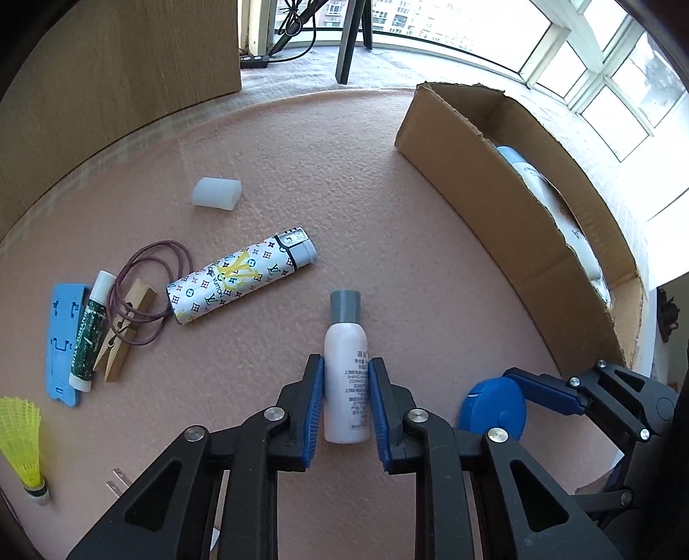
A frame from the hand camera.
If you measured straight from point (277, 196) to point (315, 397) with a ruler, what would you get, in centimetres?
About 12.4 centimetres
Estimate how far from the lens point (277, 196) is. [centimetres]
About 15.8 centimetres
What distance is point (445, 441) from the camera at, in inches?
About 2.5 inches
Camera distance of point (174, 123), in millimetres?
About 171 millimetres
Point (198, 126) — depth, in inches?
About 6.6 inches
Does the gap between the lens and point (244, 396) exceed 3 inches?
Yes
